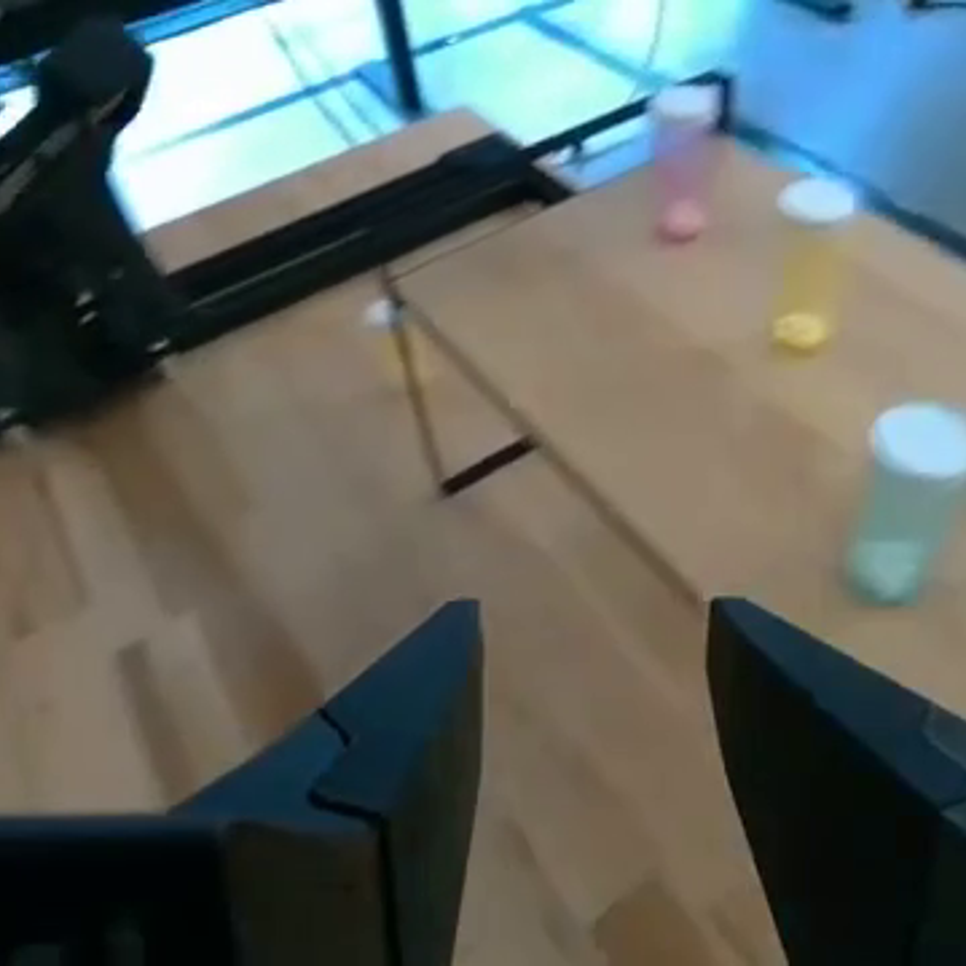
- If a cursor that belongs on the white cap at x=924, y=438 sat on the pink bottle at x=685, y=105 instead, which way would it be off, left or right?
- left
- Would the claim 'the pink bottle at x=685, y=105 sits to the left of the white cap at x=924, y=438 from the camera's view' be a mistake?
- no
- If the picture were mirrored top-to-bottom, would the pink bottle at x=685, y=105 then sit nearer the bottom edge than the white cap at x=924, y=438?
- yes
